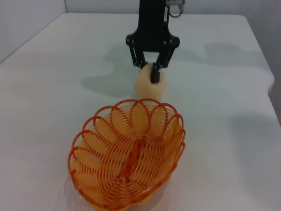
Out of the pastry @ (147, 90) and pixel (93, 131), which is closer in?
Pixel (93, 131)
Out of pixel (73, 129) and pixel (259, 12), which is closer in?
Pixel (73, 129)
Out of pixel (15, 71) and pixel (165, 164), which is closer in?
Pixel (165, 164)
